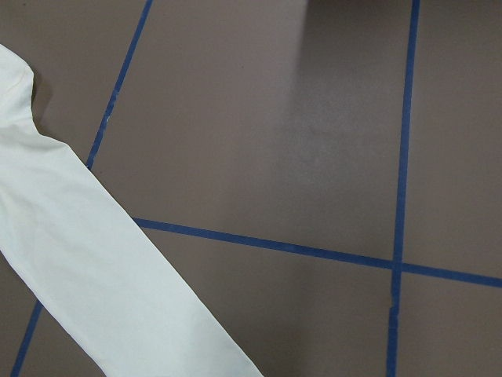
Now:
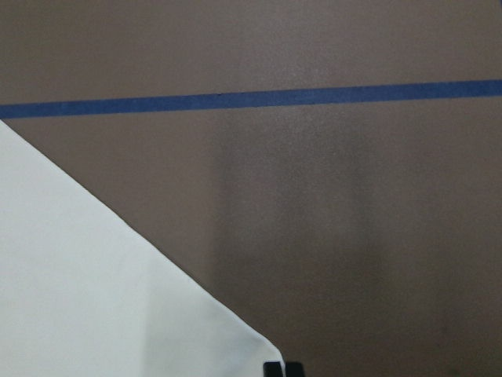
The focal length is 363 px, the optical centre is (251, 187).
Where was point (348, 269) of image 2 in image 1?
[292, 337]
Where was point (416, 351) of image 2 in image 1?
out of view
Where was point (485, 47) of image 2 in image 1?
[381, 239]
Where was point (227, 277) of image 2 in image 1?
[238, 330]
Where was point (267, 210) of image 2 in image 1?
[261, 302]
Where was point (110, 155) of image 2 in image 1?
[191, 258]
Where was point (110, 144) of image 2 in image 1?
[192, 252]
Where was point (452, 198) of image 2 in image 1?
[345, 314]
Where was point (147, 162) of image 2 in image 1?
[209, 265]
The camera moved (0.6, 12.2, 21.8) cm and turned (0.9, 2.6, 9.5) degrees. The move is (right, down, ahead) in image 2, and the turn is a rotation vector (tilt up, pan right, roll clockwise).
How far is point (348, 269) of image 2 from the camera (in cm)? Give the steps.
In image 1: (292, 337)
Lens distortion: small
Corrected for the turn = (292, 337) rotated by (-0.9, -2.6, -9.5) degrees = (300, 335)
Disparity in y = 335 - 269 = 66 px
Pixels from centre = 335 - 187 = 148 px
Depth = (focal length · move down - pixels from centre · move ahead) / disparity = (363 · 12.2 - 148 · 21.8) / 66 = (4428.6 - 3226.4) / 66 = 1202.2 / 66 = 18.2 cm
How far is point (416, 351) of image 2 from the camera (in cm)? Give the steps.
In image 1: out of view, so can't triangulate
Depth ≈ 16.1 cm
